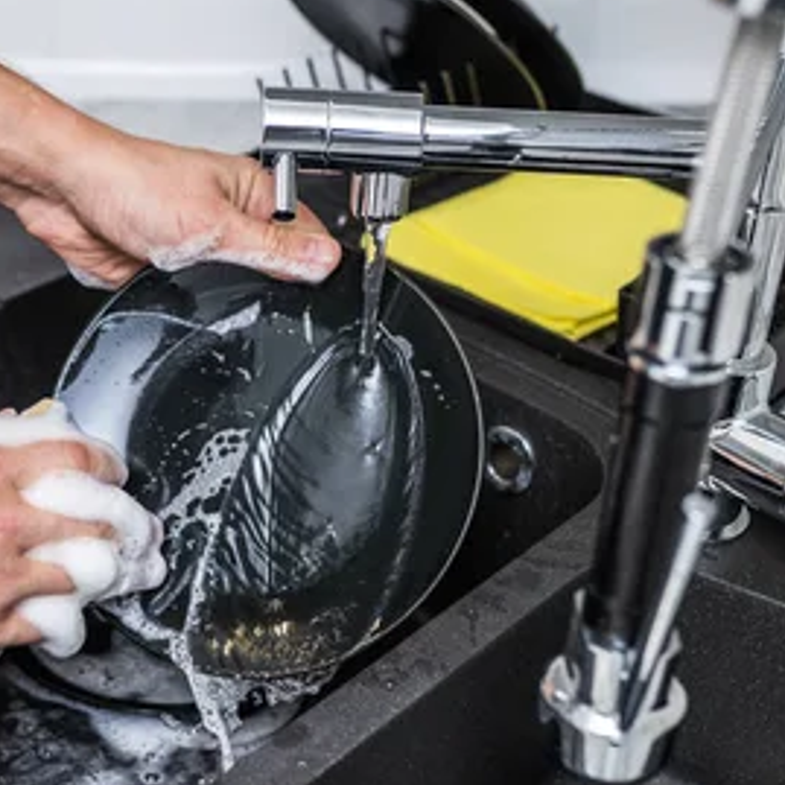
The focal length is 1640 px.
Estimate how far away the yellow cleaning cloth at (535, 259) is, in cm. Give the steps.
Opposite edges: (391, 227), (677, 227)
Actual size ≈ 17.0 cm
Apparent size = 677 - 391 = 286 px
Depth = focal length · actual size / apparent size = 1640 · 17.0 / 286 = 97.5 cm
